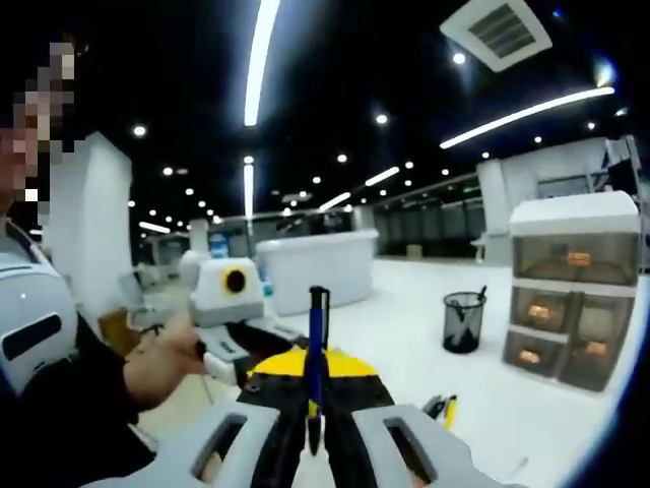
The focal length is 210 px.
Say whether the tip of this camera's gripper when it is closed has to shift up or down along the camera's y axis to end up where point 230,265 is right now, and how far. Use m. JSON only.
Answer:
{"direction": "up", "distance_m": 0.042}

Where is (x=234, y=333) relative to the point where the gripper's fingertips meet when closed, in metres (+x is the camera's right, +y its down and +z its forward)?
(-0.095, 0.026, 0.063)

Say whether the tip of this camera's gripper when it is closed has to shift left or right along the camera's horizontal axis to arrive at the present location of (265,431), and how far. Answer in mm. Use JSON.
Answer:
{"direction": "left", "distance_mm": 27}

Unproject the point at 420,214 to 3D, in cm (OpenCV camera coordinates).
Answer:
(269.8, -98.9, 516.8)

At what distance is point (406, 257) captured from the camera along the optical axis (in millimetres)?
5435

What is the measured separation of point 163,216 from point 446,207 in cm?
778.0

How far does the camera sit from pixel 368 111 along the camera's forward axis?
2627 mm

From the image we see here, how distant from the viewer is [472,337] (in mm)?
285

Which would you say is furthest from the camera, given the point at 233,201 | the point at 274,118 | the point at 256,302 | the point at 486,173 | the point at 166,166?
the point at 233,201

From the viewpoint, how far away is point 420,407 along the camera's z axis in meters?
0.202

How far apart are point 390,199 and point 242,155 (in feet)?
13.565

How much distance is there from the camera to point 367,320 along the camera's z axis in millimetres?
556

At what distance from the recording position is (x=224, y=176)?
4.244 m

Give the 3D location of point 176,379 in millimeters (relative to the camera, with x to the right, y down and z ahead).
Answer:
(-178, 160, 189)

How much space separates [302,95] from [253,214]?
4.135 meters

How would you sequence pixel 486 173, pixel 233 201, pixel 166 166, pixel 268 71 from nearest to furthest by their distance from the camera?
pixel 268 71, pixel 166 166, pixel 486 173, pixel 233 201

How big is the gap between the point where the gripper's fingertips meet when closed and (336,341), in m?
0.360

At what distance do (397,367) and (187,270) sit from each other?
0.344 metres

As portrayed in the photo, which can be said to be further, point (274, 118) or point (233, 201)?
point (233, 201)

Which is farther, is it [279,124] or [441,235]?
[441,235]

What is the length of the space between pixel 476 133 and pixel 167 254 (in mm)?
7755

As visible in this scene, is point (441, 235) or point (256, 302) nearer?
point (256, 302)

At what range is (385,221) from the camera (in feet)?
19.447

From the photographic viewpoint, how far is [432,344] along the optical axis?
1.172 feet

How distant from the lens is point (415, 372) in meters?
0.283

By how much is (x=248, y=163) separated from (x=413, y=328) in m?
4.218

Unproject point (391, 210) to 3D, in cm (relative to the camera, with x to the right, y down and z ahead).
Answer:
(206.0, -114.6, 577.2)
